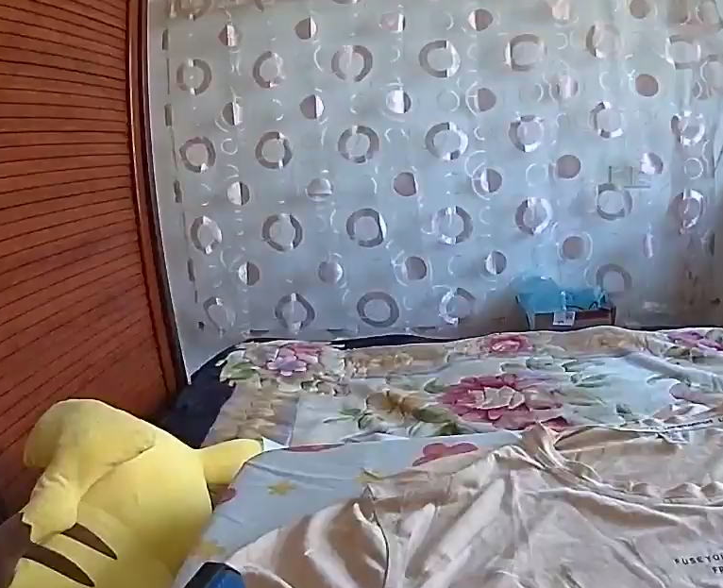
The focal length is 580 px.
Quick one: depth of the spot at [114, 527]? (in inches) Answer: ~21.9 in
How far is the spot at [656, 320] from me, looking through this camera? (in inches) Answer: ~81.4 in
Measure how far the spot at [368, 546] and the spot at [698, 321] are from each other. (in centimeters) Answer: ~218.9 cm
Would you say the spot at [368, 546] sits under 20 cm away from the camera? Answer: no
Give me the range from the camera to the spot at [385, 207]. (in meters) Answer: ~2.165 m
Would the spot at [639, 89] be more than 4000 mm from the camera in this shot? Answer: no
